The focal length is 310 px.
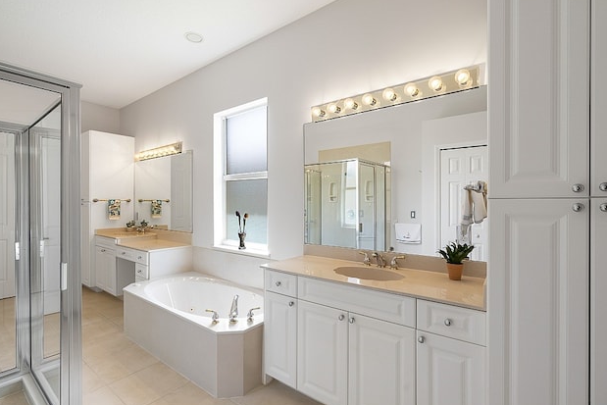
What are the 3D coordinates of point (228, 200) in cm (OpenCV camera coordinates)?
(-87, -2, 357)

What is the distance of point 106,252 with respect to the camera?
408cm

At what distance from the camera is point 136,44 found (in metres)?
3.07

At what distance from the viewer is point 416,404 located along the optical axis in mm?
1513

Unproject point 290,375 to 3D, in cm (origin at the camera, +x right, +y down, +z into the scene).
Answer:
(-8, 114, 201)

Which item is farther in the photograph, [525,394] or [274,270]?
[274,270]

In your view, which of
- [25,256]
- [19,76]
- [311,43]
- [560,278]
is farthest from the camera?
[311,43]

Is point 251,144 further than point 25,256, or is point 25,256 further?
point 251,144

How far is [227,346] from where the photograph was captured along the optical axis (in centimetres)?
208

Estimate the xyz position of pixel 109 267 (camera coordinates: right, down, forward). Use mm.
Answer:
(-2579, 860, 4036)

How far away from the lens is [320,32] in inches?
101

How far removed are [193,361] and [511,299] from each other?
2105 mm

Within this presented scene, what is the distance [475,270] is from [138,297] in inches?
110

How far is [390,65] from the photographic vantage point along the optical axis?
7.21ft

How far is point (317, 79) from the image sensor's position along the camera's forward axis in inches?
102

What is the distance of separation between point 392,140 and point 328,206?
2.38ft

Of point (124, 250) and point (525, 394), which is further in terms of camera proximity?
point (124, 250)

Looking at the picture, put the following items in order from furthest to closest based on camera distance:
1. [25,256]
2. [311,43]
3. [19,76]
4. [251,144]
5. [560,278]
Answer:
[251,144]
[311,43]
[25,256]
[19,76]
[560,278]

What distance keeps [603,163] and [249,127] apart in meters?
2.90

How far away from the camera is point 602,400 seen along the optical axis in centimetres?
101

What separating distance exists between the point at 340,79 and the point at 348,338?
6.21 feet

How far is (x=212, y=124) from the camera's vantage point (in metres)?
3.51

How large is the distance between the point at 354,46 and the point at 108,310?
401 cm
